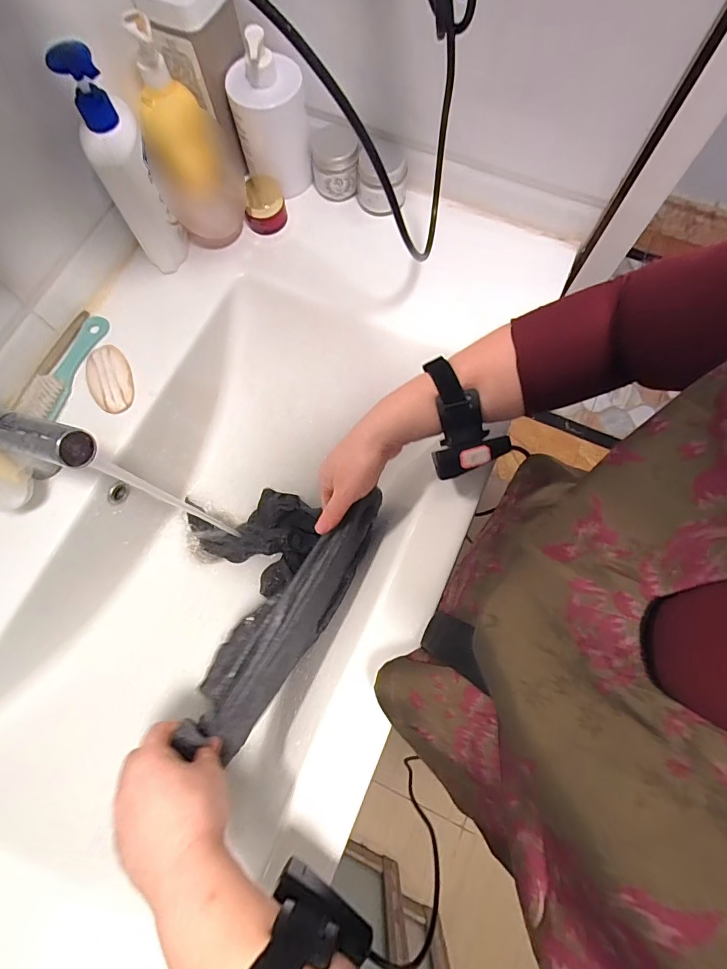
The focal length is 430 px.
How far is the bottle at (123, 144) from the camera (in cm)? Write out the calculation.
Edge pixels: (67, 40), (167, 273)
True size ≈ 27.0 cm
Size in pixels = √((167 − 67)² + (273 − 40)²) = 254 px
Depth = focal length × true size / size in pixels = 430 × 27.0 / 254 = 45.7 cm
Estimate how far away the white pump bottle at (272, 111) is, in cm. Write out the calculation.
Edge pixels: (260, 26), (286, 199)
True size ≈ 20.3 cm
Size in pixels = √((286 − 260)² + (199 − 26)²) = 175 px
Depth = focal length × true size / size in pixels = 430 × 20.3 / 175 = 49.9 cm
